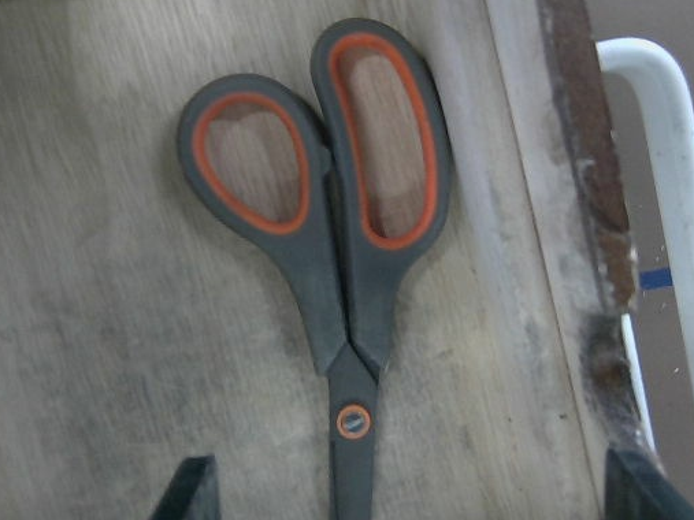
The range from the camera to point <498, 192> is seventeen centimetres.
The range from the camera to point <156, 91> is nineteen centimetres.
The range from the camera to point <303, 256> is nineteen centimetres.
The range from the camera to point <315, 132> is eighteen centimetres.
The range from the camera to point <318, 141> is eighteen centimetres.
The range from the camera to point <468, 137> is seventeen centimetres.
